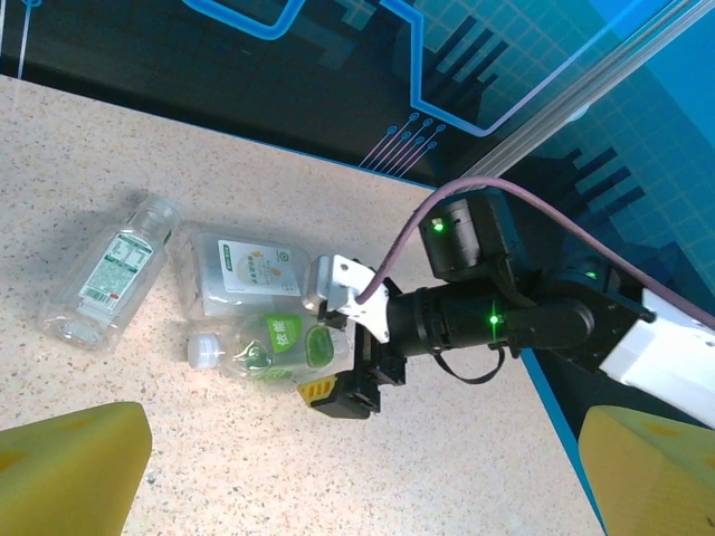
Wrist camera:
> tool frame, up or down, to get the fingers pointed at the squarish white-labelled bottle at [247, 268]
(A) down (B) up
(A) down
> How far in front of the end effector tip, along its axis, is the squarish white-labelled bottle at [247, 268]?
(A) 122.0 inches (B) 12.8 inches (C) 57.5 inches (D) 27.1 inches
(B) 12.8 inches
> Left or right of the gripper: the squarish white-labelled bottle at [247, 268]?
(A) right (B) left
(B) left
